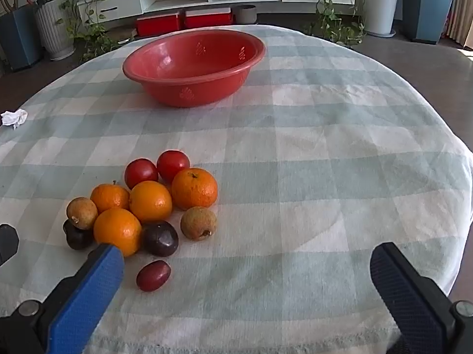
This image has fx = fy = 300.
Input: If the picture were rotated 270 degrees clockwise, would the brown-green fruit at pixel [200, 222] appear above or below the white tissue at pixel [14, 119]?
Output: above
Input: With fake shallow focus locked on the nearest part of the scene, which of the brown-green fruit at pixel [200, 222] or the white tissue at pixel [14, 119] would look crisper?
Output: the brown-green fruit
Input: Does reaching the brown-green fruit at pixel [200, 222] with the camera take a longer move than reaching the white tissue at pixel [14, 119]?
Output: no
Input: If x increases rightward in the image, is the image x of the brown-green fruit at pixel [200, 222] minus the image x of the white tissue at pixel [14, 119] negative or positive?
Output: positive
